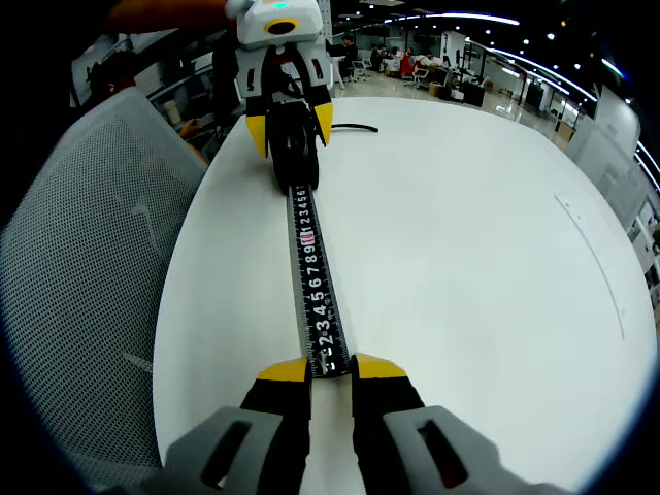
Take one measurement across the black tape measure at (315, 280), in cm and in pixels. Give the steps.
Physical size ≈ 2.6 cm
Edges: (294, 285), (330, 277)
Apparent size = √((330 - 294)² + (285 - 277)²) = 37 px
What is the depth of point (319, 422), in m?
0.103
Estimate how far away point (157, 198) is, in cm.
20.4
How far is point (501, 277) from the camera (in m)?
0.151
